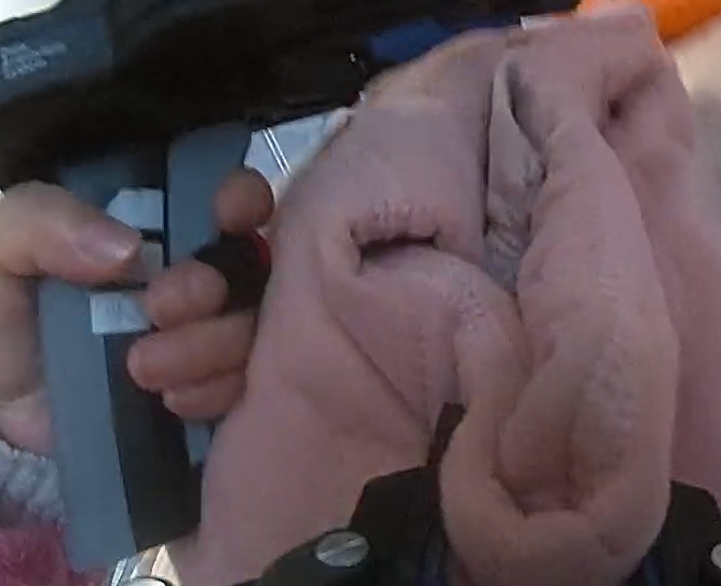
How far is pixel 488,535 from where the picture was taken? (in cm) 8.9 cm
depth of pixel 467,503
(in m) 0.093 m
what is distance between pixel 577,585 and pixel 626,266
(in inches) 2.1 in
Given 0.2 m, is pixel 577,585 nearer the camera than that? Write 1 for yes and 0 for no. 1
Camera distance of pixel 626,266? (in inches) 4.1 in
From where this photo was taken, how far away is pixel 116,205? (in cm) 15.8 cm
